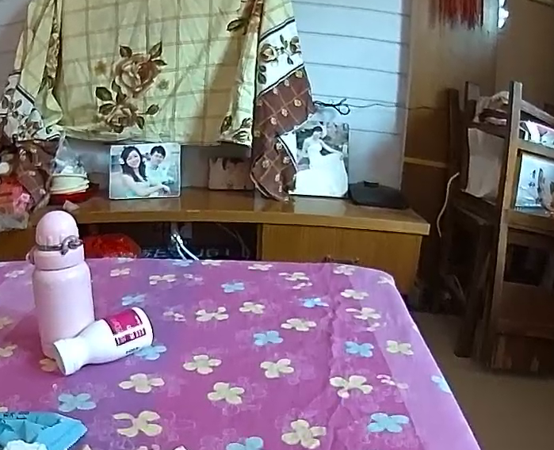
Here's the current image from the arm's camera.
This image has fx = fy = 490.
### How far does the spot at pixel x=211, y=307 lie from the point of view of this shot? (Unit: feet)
The camera is 2.2 feet from the spot at pixel x=211, y=307.

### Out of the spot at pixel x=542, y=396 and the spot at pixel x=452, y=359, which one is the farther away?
My answer is the spot at pixel x=452, y=359.

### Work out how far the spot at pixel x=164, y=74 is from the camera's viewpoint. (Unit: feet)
Its depth is about 5.4 feet.

